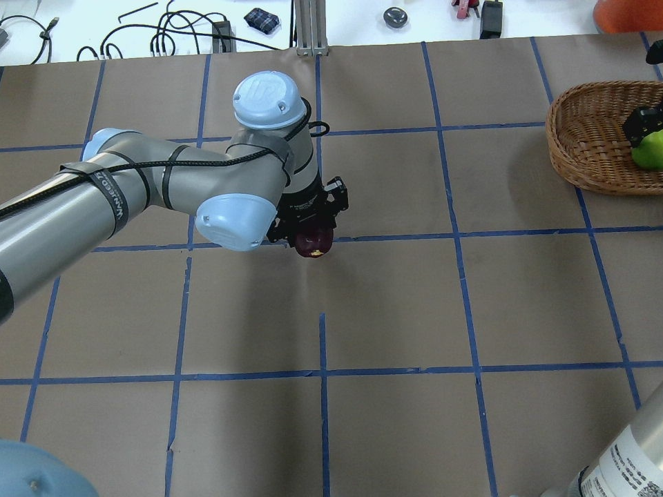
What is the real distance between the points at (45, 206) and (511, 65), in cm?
97.2
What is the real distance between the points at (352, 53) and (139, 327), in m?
0.724
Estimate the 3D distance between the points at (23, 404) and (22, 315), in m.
0.157
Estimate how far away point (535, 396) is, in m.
0.752
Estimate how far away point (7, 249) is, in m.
0.363
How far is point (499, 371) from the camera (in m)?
0.772
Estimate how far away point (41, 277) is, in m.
0.390
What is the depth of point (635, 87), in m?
0.910
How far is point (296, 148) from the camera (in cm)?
55.0
